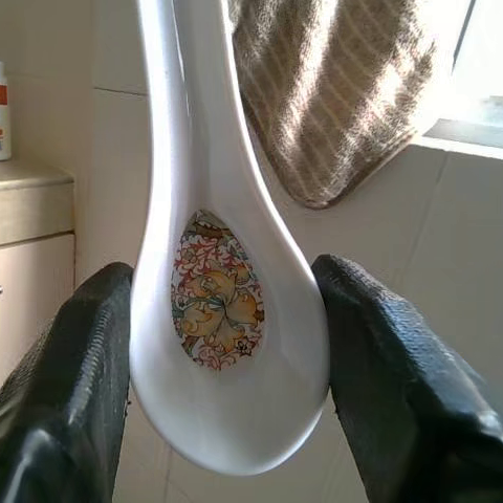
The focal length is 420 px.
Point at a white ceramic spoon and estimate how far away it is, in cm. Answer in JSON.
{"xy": [237, 419], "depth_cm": 9.4}
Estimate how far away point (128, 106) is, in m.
0.49
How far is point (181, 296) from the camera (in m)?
0.10
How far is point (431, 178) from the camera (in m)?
0.30
